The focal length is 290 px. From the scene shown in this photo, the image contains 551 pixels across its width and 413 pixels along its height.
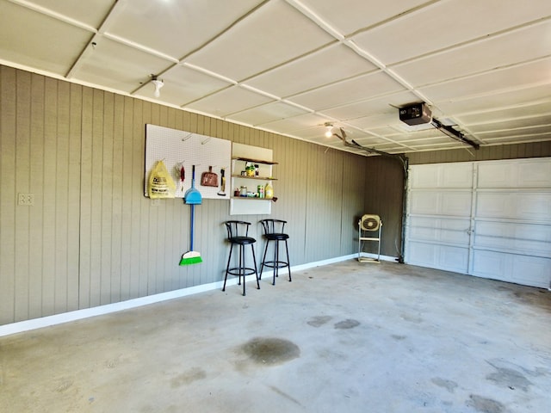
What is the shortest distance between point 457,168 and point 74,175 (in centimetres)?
651

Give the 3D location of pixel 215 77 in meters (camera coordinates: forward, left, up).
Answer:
(2.81, 0.58, 1.25)

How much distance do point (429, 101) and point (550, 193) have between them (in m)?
3.51

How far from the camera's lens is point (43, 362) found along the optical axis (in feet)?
7.78

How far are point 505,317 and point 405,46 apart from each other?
3.51m

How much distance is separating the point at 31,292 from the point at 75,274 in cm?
39

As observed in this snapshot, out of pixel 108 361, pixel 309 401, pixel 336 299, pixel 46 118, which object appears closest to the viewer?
pixel 309 401

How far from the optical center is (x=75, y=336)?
2.81 m

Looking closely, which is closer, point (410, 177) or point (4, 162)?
point (4, 162)

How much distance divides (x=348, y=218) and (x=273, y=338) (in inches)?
176

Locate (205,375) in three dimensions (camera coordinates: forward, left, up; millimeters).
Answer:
(2273, 546, -1317)

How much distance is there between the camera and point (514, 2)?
1.65 metres

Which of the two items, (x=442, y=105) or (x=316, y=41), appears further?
(x=442, y=105)

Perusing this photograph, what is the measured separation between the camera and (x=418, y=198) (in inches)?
256

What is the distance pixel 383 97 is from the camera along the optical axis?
3.19 m

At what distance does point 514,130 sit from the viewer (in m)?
4.39

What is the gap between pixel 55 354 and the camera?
8.21 feet

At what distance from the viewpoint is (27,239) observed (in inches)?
113

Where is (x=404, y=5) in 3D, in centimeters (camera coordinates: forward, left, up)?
(170, -75, 117)

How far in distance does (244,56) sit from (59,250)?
8.88ft

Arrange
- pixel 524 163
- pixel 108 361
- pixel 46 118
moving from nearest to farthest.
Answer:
pixel 108 361
pixel 46 118
pixel 524 163

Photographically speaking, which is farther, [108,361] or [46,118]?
[46,118]

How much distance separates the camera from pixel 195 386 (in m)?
2.13
